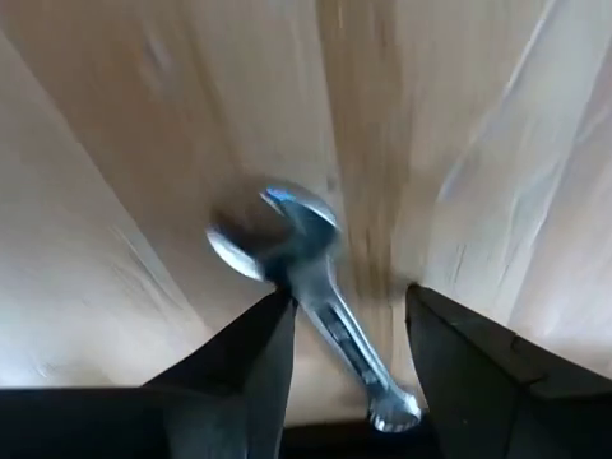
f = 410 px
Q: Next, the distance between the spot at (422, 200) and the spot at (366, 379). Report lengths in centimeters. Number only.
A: 8.1
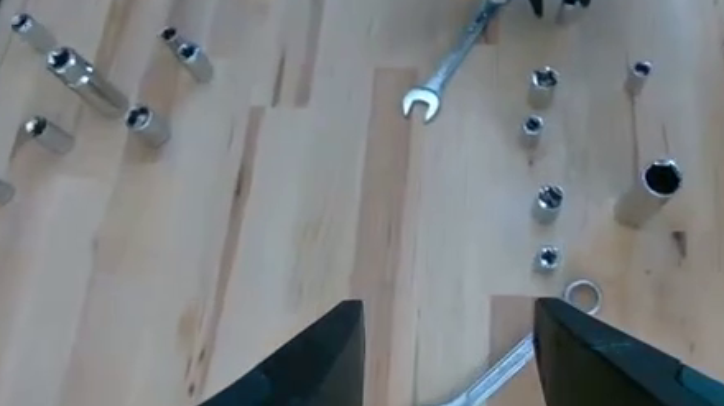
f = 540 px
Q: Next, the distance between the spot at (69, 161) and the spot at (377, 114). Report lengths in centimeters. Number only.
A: 22.3
